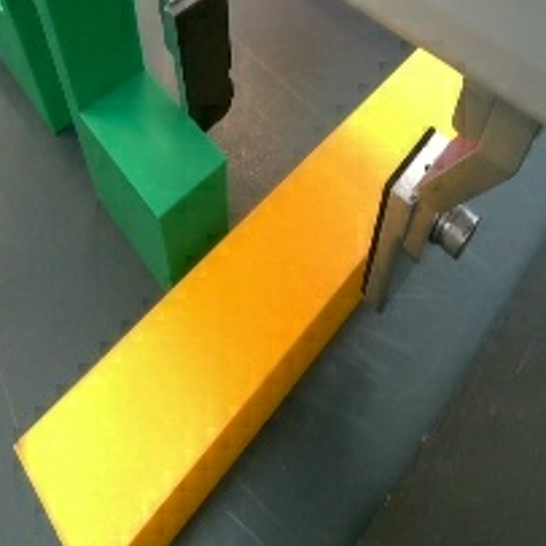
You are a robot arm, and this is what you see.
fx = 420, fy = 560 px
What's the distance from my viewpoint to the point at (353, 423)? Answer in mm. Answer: I'd say 157 mm.
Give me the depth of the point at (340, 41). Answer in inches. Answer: That's 10.0 in.
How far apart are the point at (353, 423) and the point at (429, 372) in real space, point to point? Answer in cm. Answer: Best guess: 3.6 cm.
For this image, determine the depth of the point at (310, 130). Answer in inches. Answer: Depth: 8.7 in.
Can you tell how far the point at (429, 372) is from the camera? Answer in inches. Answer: The depth is 6.6 in.
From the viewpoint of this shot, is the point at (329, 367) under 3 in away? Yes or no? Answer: No
